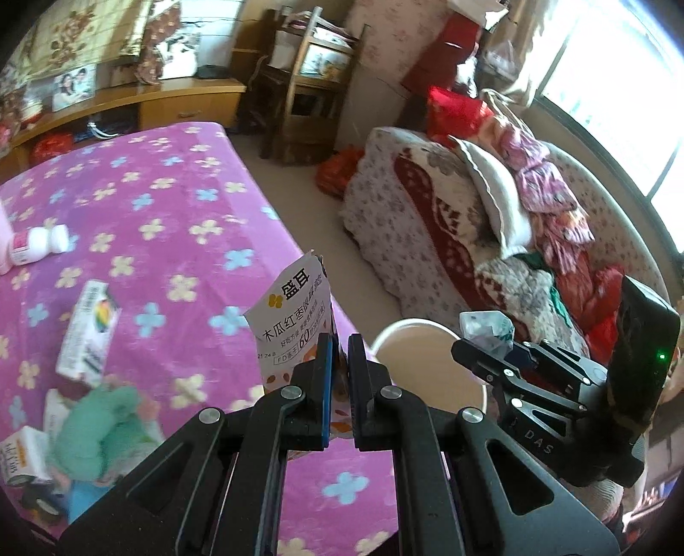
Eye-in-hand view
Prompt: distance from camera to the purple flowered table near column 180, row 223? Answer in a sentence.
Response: Relative to the camera, the purple flowered table near column 180, row 223 sits at a depth of 324 mm.

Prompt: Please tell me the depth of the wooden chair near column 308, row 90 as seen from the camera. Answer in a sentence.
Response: The wooden chair near column 308, row 90 lies at roughly 1110 mm from the camera.

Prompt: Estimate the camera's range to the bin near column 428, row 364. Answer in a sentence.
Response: The bin near column 428, row 364 is at a depth of 546 mm.

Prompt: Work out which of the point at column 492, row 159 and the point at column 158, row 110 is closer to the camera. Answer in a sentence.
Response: In the depth comparison of the point at column 492, row 159 and the point at column 158, row 110, the closer one is the point at column 492, row 159.

